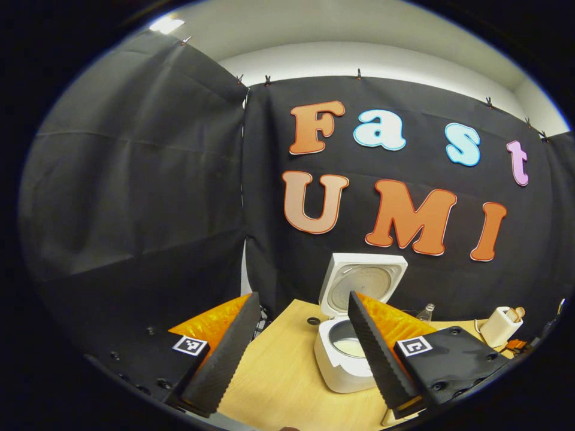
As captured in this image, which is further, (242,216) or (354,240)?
(242,216)

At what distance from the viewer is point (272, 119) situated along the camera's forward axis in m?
0.954

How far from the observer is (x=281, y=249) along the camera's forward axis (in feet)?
3.498

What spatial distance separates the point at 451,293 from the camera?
576 millimetres

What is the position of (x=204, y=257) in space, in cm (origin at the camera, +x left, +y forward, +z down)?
(36.8, 77.2, 20.5)

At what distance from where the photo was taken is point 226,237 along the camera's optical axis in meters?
0.911

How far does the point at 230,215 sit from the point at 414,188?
2.831 ft

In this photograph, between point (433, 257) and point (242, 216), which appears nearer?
point (433, 257)

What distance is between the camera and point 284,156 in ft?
3.084

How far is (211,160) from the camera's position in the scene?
80.1 centimetres

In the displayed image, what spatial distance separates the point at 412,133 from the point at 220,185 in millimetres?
925

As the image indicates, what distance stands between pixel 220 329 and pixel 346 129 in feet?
3.027

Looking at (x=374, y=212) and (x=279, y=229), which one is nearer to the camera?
(x=374, y=212)

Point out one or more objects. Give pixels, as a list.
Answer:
- plain white ceiling (337,36)

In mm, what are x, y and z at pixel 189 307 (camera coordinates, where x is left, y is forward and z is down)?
(442, 677, 455)

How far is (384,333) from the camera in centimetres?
7.7

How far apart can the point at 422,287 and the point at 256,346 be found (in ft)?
2.451

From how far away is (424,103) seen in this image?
57.8 centimetres
